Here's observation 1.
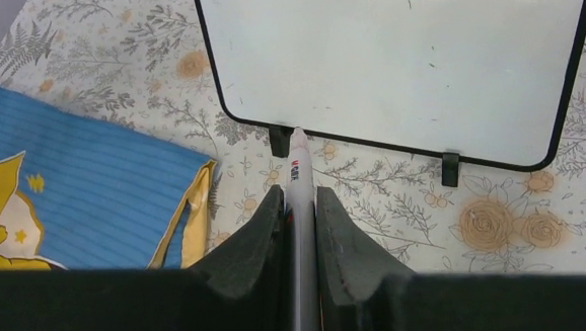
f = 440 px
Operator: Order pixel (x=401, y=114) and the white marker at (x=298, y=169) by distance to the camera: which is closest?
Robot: the white marker at (x=298, y=169)
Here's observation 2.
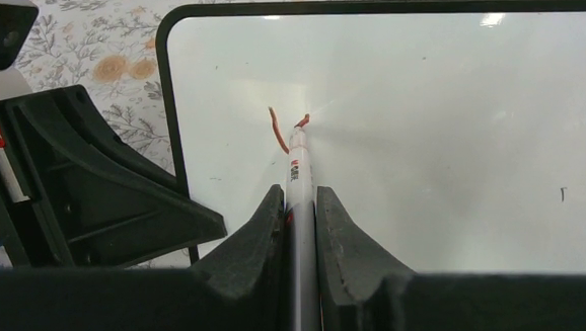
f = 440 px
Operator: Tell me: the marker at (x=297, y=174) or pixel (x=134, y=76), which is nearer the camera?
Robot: the marker at (x=297, y=174)
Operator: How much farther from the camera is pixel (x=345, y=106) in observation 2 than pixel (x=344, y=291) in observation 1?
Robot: 0.138 m
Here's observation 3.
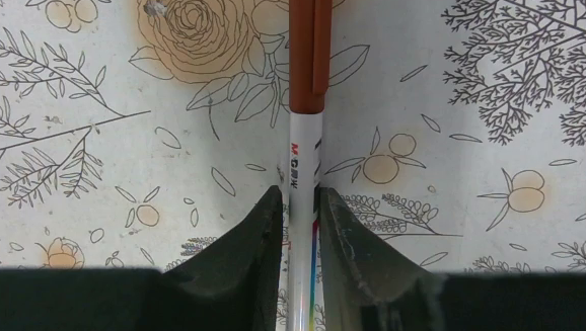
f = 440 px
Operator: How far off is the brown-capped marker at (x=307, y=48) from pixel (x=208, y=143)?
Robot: 0.051 m
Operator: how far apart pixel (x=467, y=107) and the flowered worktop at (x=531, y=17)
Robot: 0.031 m
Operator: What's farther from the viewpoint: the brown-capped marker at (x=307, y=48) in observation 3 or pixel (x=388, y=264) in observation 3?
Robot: the brown-capped marker at (x=307, y=48) in observation 3
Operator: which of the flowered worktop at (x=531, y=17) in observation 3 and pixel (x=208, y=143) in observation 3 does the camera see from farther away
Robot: pixel (x=208, y=143) in observation 3
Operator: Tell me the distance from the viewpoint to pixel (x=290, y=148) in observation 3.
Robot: 0.142 m
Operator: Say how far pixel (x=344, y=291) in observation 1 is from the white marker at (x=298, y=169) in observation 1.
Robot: 0.102 m
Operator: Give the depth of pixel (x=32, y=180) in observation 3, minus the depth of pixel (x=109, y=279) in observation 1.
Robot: 0.138 m
